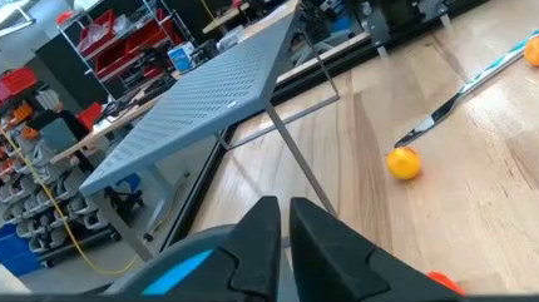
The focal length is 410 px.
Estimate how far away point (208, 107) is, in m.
0.400
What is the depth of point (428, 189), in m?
0.364
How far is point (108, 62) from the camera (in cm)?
502.5
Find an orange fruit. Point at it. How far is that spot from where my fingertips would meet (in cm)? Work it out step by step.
Where the fingertips would meet: pixel (285, 219), depth ≈ 11.0 cm
Orange fruit: pixel (401, 158), depth ≈ 38.0 cm
Ahead = object depth - fingertip depth = 38.0 - 11.0 = 27.0 cm
Right of the fingertips ≈ 13.4 cm
Down from the fingertips ≈ -0.9 cm
Straight-line distance = sqrt(ahead^2 + right^2 + down^2) = sqrt(27.0^2 + 13.4^2 + (-0.9)^2) = 30.2 cm
